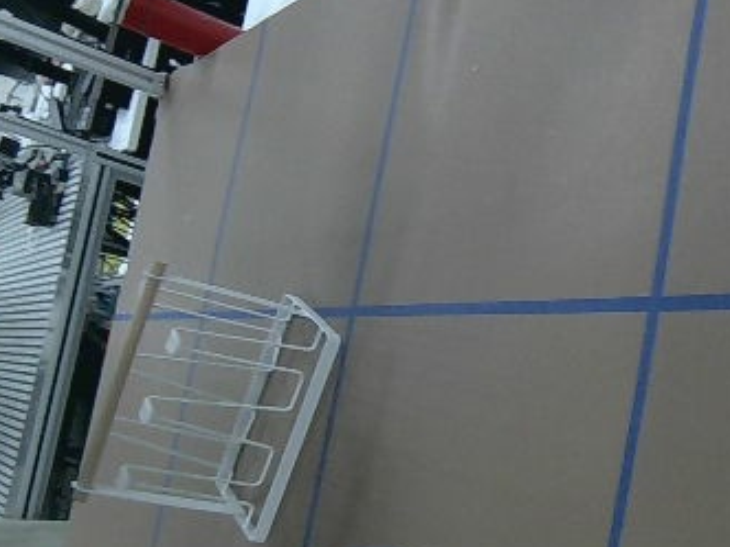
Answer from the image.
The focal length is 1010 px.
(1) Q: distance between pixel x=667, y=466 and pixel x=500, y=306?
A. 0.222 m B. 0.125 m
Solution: A
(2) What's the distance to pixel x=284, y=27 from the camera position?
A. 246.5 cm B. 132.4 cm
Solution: B
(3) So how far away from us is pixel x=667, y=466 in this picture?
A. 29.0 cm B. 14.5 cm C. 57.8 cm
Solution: C
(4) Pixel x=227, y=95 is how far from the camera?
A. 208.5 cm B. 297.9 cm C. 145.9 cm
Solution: C
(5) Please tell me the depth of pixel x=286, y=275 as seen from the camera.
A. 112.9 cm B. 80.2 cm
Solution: A
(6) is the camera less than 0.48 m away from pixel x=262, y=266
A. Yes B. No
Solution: B
